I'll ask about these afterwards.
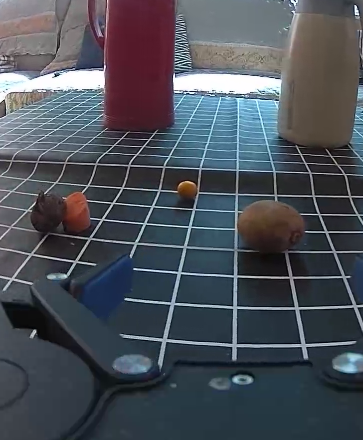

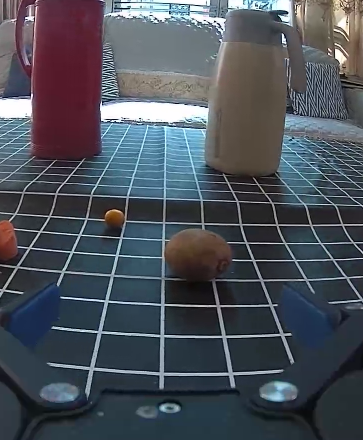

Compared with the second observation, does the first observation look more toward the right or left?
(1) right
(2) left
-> 2
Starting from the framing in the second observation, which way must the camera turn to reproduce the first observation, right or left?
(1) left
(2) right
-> 1
